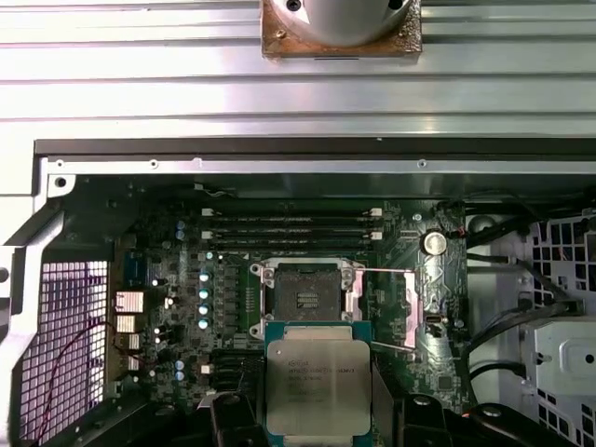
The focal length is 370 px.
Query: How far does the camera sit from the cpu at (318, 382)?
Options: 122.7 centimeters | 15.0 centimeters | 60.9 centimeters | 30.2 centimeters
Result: 15.0 centimeters
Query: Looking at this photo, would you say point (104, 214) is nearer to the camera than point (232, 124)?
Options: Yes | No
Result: Yes
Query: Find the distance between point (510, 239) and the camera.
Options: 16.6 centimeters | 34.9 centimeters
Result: 34.9 centimeters
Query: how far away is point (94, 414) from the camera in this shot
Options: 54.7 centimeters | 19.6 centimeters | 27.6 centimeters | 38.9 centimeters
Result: 27.6 centimeters
